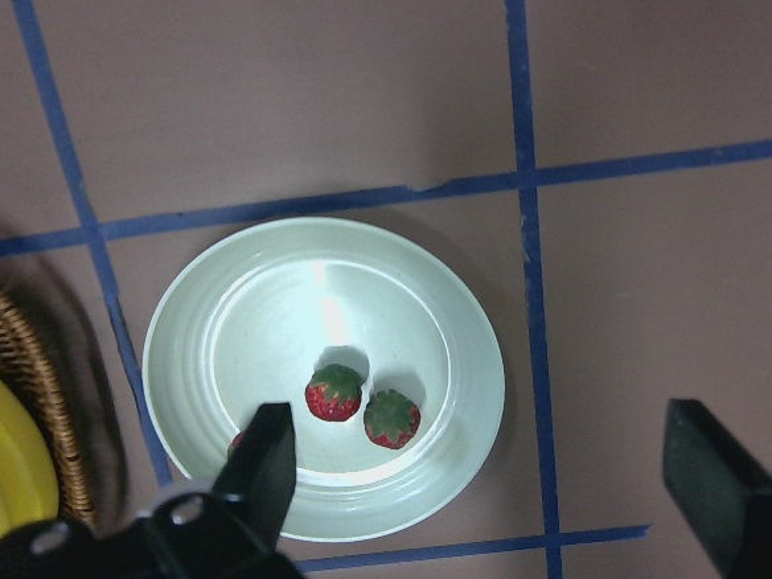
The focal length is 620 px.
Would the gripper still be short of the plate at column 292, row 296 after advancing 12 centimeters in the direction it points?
Yes
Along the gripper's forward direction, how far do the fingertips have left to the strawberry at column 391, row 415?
17.5 centimeters
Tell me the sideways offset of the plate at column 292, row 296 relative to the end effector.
Left 9.5 centimeters
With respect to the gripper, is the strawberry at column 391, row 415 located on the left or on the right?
Left
